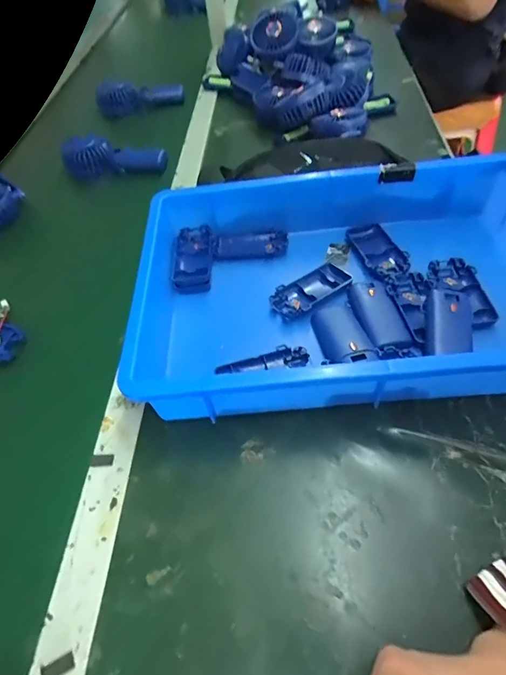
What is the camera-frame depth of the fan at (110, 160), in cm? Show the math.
Opposite edges: (62, 161), (165, 151)
True size across the view ≈ 18.3 cm
Size in pixels = √((165 − 62)² + (161 − 151)²) = 103 px
Focal length ≈ 400 px
Depth = focal length × true size / size in pixels = 400 × 18.3 / 103 = 71.1 cm
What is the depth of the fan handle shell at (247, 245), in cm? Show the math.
Opposite edges: (214, 248), (288, 243)
True size across the view ≈ 9.5 cm
Size in pixels = √((288 − 214)² + (248 − 243)²) = 74 px
Depth = focal length × true size / size in pixels = 400 × 9.5 / 74 = 51.4 cm
